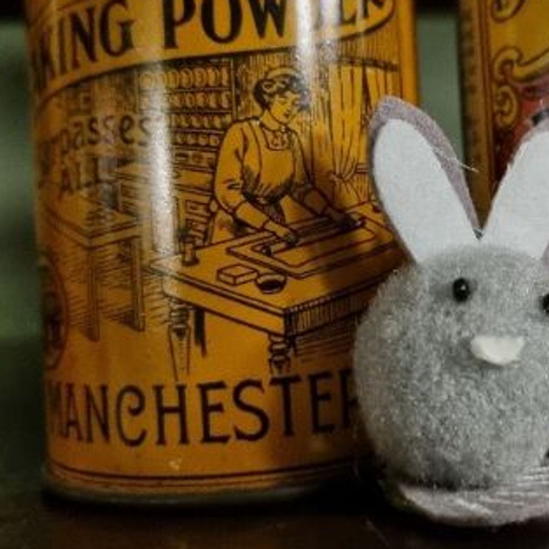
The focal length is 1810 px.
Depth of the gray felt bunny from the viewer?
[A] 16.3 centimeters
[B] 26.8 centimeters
[B] 26.8 centimeters
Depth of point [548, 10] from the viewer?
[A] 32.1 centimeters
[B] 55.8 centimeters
[A] 32.1 centimeters
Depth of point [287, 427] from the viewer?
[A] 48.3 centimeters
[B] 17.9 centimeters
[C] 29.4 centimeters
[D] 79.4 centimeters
[C] 29.4 centimeters
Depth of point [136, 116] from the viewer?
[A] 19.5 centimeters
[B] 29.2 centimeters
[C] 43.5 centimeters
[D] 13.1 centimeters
[B] 29.2 centimeters
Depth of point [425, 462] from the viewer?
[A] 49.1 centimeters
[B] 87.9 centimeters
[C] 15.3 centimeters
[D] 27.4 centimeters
[D] 27.4 centimeters
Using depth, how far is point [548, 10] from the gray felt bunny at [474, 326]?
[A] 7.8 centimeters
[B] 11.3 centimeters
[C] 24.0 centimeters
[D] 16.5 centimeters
[A] 7.8 centimeters
